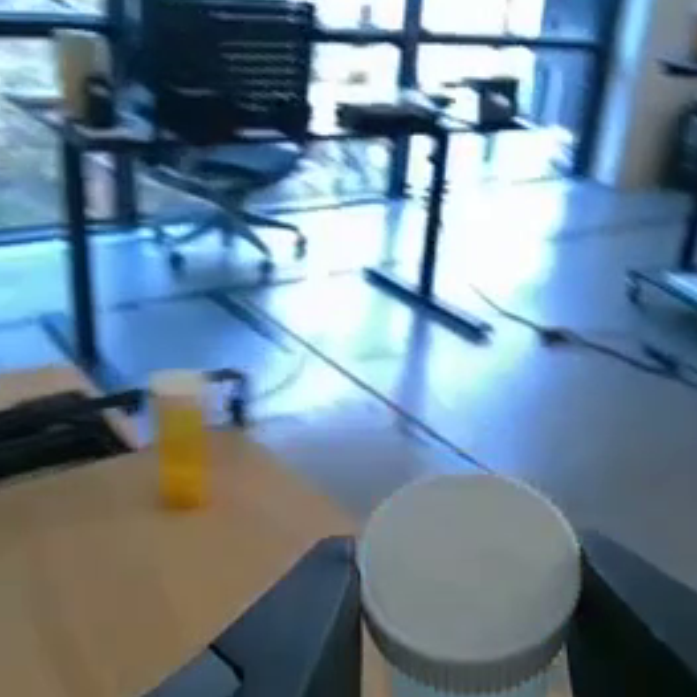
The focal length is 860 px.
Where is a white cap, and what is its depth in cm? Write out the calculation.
Position in the image: (467, 555)
Opposite edges: (459, 475), (483, 689)
Span in the image = √((483 − 459)² + (689 − 475)²) = 215 px
Real span ≈ 2.4 cm
Distance from the camera = focal length × real span / span in the image = 860 × 2.4 / 215 = 9.6 cm
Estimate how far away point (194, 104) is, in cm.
213.5
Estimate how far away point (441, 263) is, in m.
3.93
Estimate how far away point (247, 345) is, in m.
2.97
